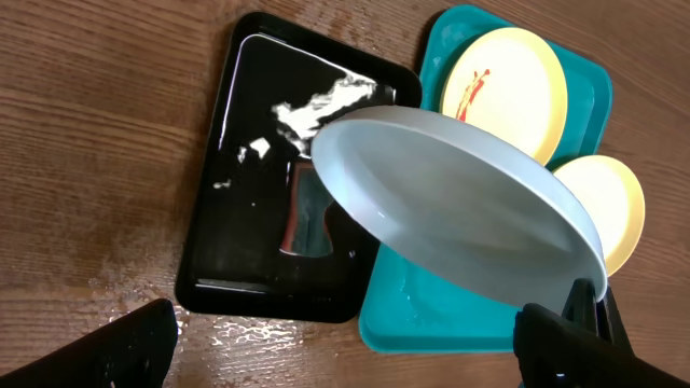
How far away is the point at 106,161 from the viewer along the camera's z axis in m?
0.303

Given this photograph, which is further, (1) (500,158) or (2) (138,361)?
(1) (500,158)

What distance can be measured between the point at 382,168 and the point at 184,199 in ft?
0.658

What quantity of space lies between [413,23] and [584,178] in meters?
0.330

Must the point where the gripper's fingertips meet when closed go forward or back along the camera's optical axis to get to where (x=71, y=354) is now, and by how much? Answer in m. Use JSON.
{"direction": "back", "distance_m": 0.032}

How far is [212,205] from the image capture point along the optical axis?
0.338 metres

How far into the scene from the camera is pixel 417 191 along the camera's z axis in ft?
0.797

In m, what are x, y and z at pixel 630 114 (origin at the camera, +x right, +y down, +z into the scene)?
(0.426, -0.120, 0.520)

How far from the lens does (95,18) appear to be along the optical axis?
0.281m

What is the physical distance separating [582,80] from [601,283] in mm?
409

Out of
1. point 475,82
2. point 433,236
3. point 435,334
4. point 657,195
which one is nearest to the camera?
point 433,236

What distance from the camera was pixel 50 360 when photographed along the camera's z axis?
0.062 metres

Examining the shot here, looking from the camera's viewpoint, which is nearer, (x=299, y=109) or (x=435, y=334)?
(x=299, y=109)

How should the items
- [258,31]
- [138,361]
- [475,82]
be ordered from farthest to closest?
[475,82]
[258,31]
[138,361]

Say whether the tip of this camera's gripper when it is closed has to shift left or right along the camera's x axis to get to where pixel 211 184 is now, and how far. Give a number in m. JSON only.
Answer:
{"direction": "left", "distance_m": 0.127}

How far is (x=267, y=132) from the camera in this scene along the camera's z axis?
1.123 ft

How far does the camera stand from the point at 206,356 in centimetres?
36.8

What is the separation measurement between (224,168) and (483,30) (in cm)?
32.8

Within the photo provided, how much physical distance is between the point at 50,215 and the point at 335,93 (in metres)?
0.278

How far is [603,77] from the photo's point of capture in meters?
0.467

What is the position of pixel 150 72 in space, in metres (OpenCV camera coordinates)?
(-0.170, -0.106, 0.301)

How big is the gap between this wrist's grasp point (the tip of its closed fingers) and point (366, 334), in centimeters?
35.3

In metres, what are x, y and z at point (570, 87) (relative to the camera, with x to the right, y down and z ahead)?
(0.301, -0.143, 0.465)

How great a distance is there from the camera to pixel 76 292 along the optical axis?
1.031ft

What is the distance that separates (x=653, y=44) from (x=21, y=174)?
2.550ft

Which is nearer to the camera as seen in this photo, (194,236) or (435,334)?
(194,236)

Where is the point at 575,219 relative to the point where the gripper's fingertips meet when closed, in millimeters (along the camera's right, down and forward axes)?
(95, -24, 48)
